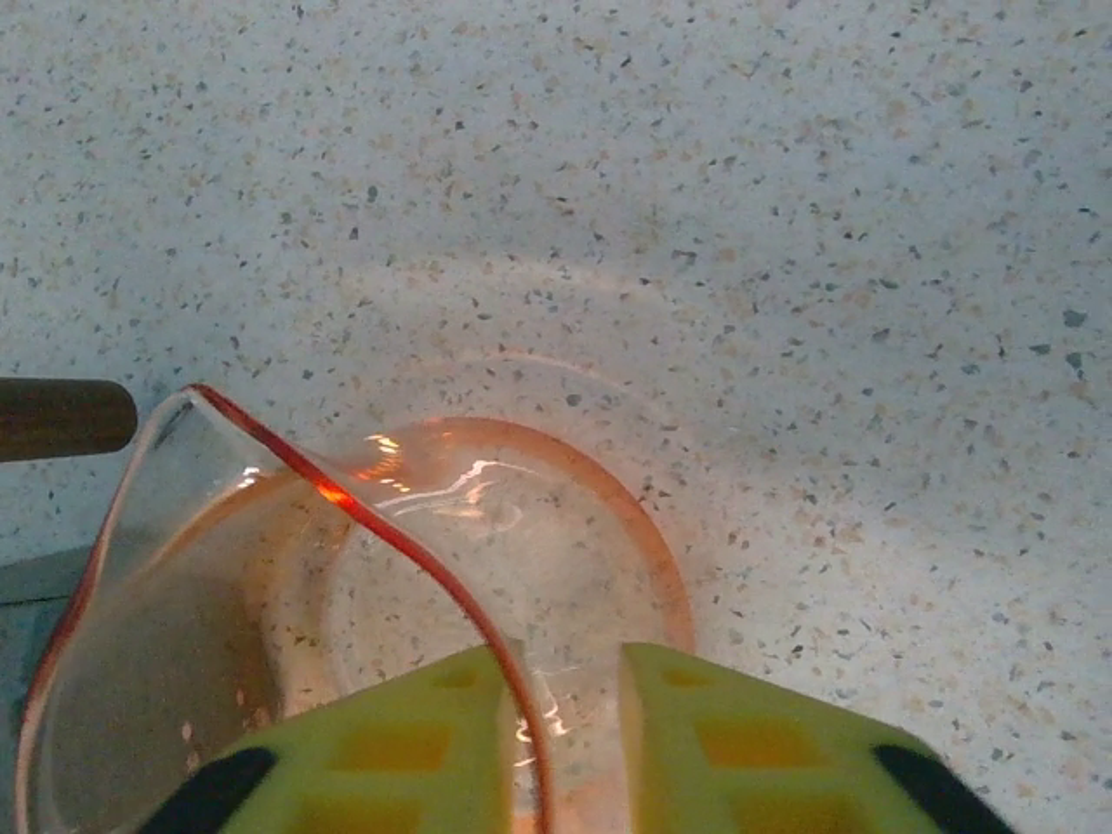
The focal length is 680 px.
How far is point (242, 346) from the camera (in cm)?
19.0
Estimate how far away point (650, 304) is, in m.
0.165
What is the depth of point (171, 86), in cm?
20.2
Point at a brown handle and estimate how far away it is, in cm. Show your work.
Position in the image: (52, 417)
Edges: (68, 381), (68, 456)
Size in pixels = 456 − 381 = 75 px
Actual size ≈ 1.8 cm
Distance = focal length × actual size / size in pixels = 680 × 1.8 / 75 = 16.3 cm
